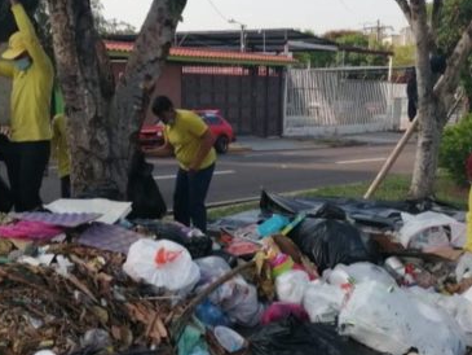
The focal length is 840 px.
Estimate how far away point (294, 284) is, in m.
4.965
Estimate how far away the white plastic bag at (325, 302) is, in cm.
480.5
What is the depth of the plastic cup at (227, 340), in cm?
428.9
